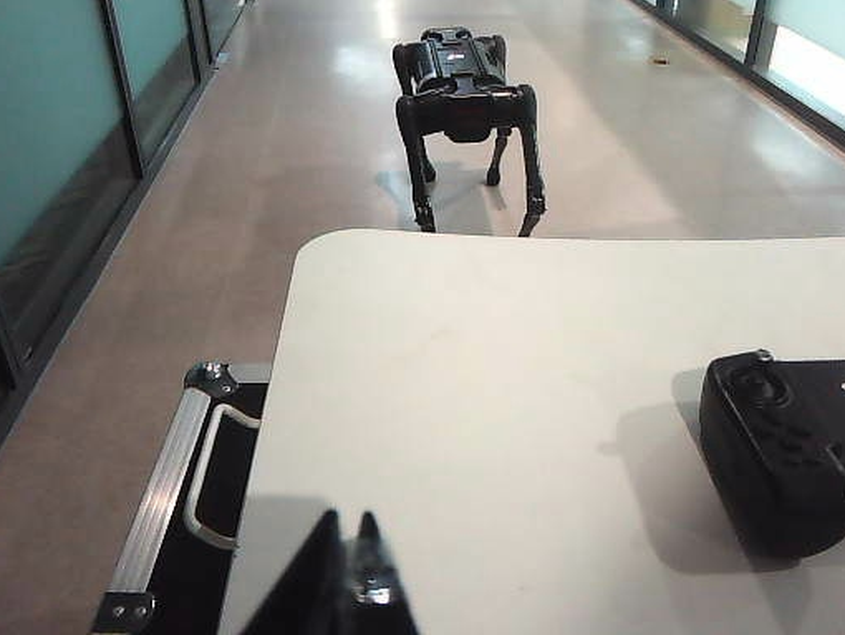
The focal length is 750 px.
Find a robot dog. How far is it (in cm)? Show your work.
Pixel: (463, 88)
Edges: (403, 139), (535, 126)
Size in pixels = √((535 − 403)² + (139 − 126)²) = 133 px
True size ≈ 31.0 cm
Distance from the camera = focal length × true size ÷ size in pixels = 750 × 31.0 ÷ 133 = 174.8 cm
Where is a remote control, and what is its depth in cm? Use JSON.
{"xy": [802, 445], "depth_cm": 35.7}
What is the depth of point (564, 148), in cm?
268.4
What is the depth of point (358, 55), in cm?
370.6
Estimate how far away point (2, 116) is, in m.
1.52
